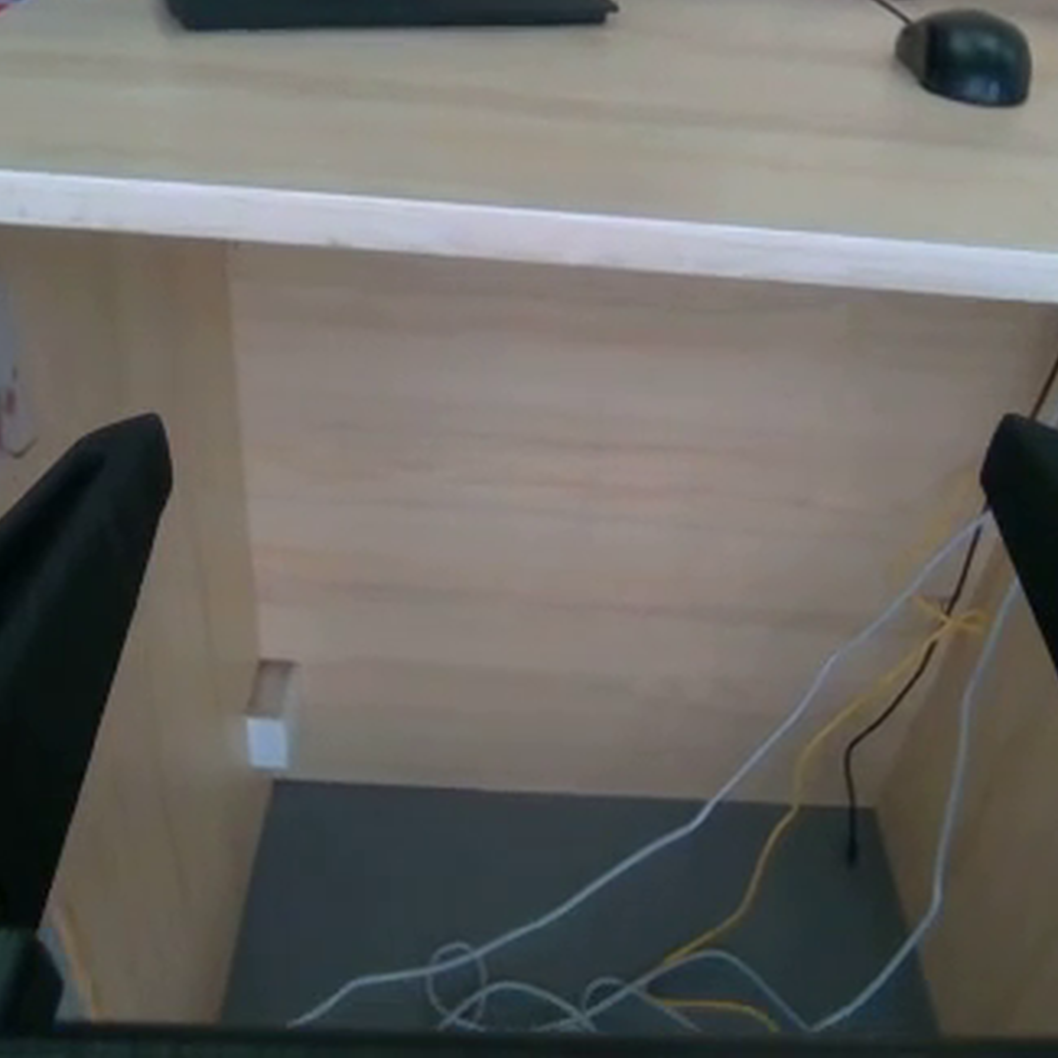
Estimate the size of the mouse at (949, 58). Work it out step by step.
Real size ≈ 6.0 cm
Opposite edges: (900, 58), (1030, 58)
Apparent size = 1030 − 900 = 130 px
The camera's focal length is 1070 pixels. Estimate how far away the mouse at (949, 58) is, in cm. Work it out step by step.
Distance = focal length × real size ÷ apparent size = 1070 × 6.0 ÷ 130 = 49.4 cm
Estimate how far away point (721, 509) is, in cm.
102.1
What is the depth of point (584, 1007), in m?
1.117
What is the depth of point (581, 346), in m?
0.912
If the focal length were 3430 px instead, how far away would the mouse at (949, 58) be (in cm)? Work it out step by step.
Distance = focal length × real size ÷ apparent size = 3430 × 6.0 ÷ 130 = 158.3 cm
